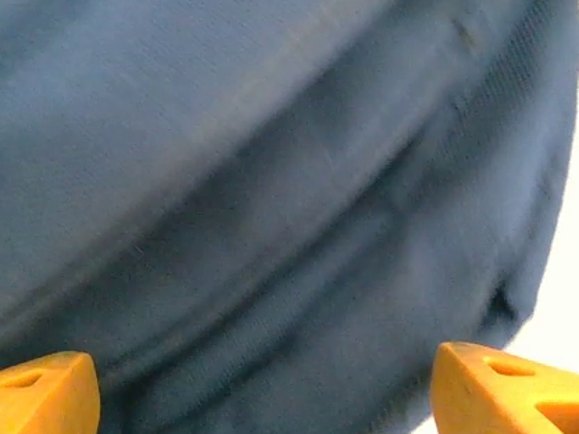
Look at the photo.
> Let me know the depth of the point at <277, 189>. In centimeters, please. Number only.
10.5
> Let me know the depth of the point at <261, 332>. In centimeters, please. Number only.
11.5
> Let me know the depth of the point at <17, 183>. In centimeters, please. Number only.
8.0
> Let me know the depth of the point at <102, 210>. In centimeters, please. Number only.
8.3
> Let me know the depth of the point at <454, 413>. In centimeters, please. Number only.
9.0
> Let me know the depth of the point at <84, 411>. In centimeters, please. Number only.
9.0
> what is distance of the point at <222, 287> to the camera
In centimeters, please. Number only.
10.5
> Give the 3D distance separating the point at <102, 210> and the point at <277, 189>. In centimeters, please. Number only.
3.5
